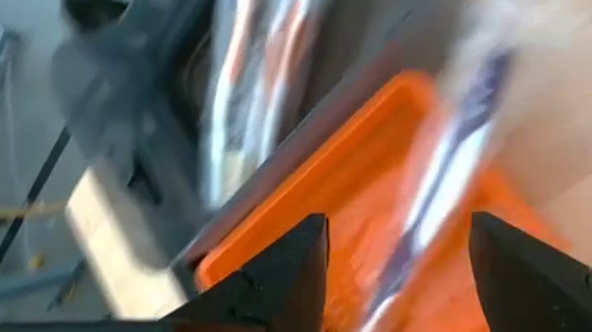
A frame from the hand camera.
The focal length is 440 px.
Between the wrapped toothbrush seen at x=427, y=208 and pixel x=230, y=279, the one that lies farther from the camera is the wrapped toothbrush seen at x=427, y=208.
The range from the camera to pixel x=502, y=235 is 8.6 centimeters.
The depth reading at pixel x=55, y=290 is 224.7 centimeters.
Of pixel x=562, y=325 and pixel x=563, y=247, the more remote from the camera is pixel x=563, y=247.
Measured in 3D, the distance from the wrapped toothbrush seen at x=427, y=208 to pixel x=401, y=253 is 2.5 centimeters.
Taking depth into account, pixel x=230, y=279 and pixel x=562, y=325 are 5.2 centimeters apart.
